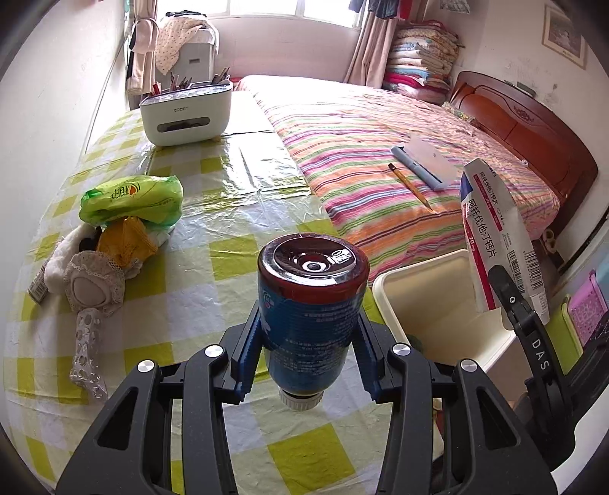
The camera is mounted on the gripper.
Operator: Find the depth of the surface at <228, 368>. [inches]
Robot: 2.8
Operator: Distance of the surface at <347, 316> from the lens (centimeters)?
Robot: 8.2
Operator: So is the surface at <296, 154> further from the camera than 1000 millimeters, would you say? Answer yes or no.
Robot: No.
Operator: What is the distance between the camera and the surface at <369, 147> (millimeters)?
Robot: 499
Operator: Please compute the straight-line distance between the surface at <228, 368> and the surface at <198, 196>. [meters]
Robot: 0.308
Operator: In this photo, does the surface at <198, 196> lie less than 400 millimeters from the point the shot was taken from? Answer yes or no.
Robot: Yes.
